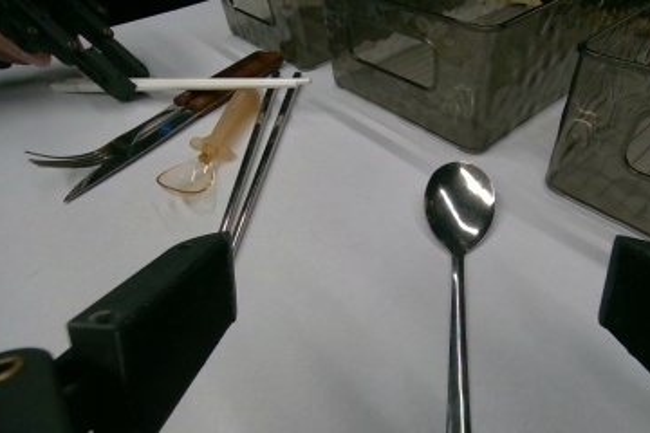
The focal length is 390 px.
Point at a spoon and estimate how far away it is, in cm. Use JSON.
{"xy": [186, 179], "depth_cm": 24.9}
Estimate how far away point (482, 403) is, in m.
0.141
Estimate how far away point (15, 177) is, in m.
0.265
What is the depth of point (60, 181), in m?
0.259
